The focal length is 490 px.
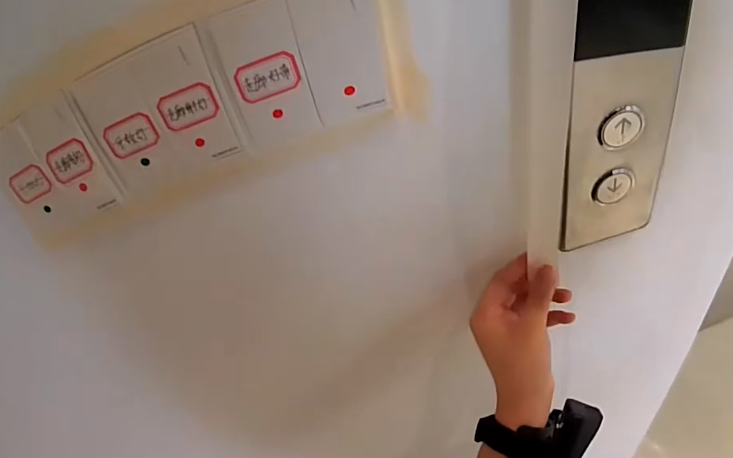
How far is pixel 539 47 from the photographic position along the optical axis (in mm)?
231

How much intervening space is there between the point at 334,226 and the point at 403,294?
100 millimetres

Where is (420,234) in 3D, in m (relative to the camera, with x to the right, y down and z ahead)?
(0.039, 0.004, 0.350)

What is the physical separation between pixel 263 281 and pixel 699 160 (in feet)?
1.165

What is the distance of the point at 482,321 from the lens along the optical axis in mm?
362

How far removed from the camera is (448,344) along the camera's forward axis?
451 millimetres

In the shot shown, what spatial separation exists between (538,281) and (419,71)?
19.4cm

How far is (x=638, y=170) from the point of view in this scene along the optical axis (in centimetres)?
31.9

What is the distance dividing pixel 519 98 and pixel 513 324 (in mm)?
172

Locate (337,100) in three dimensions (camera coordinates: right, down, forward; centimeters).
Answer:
(-1.8, -6.6, 25.5)

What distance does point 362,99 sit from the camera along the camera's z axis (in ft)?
0.843

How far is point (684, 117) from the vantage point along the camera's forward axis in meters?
0.286

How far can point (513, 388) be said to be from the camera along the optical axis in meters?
0.333

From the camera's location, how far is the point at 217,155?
0.266 m

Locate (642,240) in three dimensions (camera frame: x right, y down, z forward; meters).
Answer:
(0.248, 0.011, 0.393)

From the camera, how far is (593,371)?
576 millimetres
